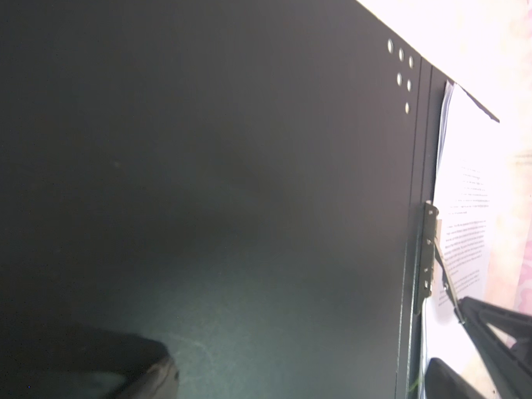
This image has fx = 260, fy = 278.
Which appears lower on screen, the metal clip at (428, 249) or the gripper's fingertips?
The gripper's fingertips are lower in the image.
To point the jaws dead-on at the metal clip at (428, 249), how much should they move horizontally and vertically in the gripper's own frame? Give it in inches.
Go 4.7 inches right and 1.4 inches down.
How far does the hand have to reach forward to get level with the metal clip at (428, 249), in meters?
Still 0.137 meters.
